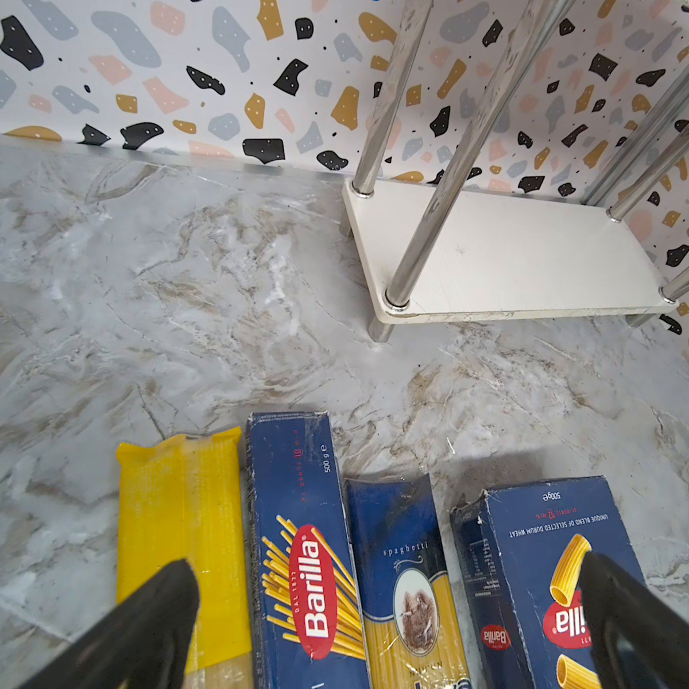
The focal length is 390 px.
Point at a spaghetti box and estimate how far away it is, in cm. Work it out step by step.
Pixel: (307, 611)
Opposite edges: (250, 554), (350, 548)
Span in pixels = sqrt((350 - 250)^2 + (554 - 548)^2) = 100 px
Real span ≈ 7.4 cm
Depth = focal length * real span / span in pixels = 390 * 7.4 / 100 = 28.9 cm
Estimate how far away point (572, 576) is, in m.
0.318
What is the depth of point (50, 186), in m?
0.412
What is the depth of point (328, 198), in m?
0.544
